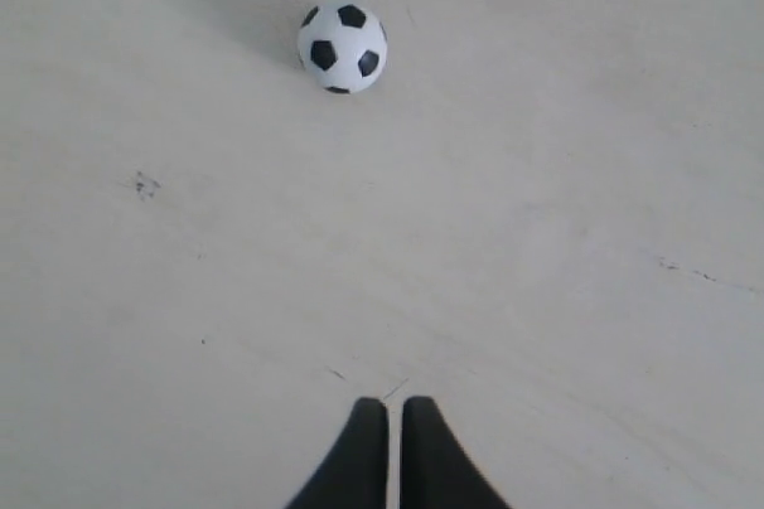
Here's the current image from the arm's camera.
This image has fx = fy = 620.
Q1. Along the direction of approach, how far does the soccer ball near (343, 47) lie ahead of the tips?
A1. 14.9 cm.

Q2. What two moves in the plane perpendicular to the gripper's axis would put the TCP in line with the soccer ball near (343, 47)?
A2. 2.0 cm left, then 7.1 cm up.

